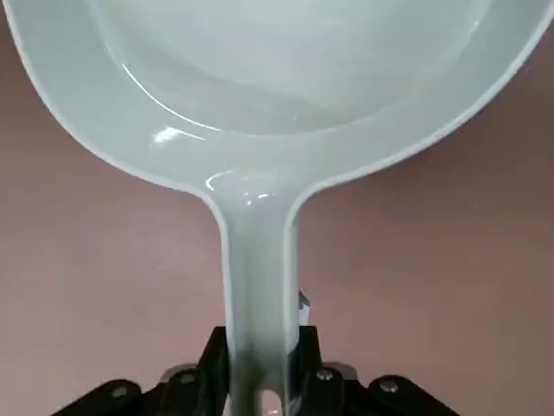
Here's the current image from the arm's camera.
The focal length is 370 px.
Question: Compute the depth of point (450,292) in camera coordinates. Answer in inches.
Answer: 13.0 in

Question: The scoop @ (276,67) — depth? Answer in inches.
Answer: 7.2 in

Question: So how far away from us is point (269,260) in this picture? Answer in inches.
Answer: 5.4 in

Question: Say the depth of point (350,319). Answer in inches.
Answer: 13.6 in

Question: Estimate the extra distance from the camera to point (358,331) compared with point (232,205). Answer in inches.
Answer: 8.1 in

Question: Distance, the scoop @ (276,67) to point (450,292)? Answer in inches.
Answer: 10.2 in

